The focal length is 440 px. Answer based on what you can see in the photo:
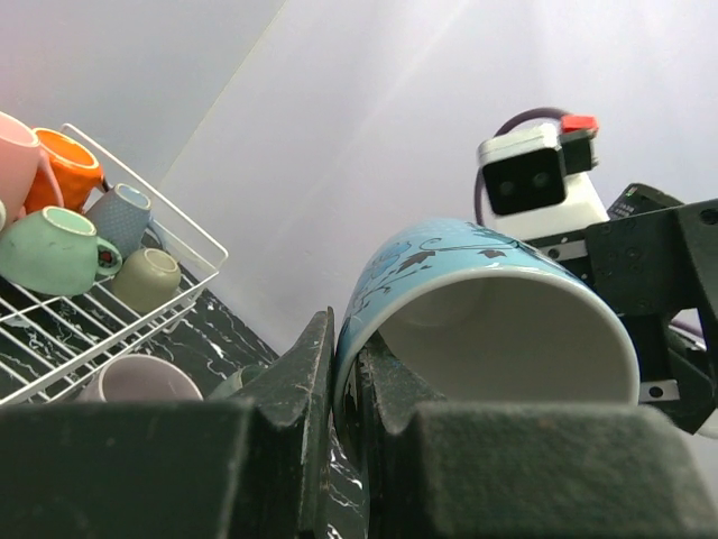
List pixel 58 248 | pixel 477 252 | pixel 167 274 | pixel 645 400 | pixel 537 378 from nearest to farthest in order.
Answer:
pixel 477 252 < pixel 537 378 < pixel 645 400 < pixel 58 248 < pixel 167 274

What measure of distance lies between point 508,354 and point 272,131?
2.154 ft

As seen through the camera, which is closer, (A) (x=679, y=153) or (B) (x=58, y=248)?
(B) (x=58, y=248)

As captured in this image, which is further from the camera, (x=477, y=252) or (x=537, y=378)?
(x=537, y=378)

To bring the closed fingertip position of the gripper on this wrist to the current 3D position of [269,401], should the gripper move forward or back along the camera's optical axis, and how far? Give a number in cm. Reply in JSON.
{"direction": "back", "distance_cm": 7.1}

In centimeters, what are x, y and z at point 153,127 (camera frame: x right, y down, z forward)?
(-31.5, -23.0, 69.4)

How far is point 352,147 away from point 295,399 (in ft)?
2.147

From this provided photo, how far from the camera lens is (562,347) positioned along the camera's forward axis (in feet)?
0.471

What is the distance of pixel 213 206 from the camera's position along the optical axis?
77.4 centimetres

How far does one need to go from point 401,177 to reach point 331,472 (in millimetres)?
431

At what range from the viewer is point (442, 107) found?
64.8 centimetres

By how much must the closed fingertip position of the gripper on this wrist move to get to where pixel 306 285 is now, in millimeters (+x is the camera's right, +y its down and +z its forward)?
(-72, 3, 585)

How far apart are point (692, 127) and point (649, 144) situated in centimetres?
5.3

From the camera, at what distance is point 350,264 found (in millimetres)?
712

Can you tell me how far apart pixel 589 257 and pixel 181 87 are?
661mm

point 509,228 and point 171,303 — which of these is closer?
point 509,228

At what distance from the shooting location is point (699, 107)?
1.853 ft

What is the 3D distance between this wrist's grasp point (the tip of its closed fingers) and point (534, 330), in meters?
0.068

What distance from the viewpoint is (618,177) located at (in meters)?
0.595

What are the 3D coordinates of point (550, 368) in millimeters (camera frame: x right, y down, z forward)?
(68, 33, 150)

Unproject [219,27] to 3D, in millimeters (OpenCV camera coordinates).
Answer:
(-200, -371, 660)

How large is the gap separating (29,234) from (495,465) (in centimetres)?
47.9

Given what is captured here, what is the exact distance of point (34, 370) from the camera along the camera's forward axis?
1.229 ft

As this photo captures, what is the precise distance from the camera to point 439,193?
0.665m

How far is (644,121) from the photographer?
581 millimetres

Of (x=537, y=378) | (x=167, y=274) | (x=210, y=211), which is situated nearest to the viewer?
(x=537, y=378)

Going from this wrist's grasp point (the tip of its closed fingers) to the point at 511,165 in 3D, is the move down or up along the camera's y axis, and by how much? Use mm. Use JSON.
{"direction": "up", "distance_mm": 77}
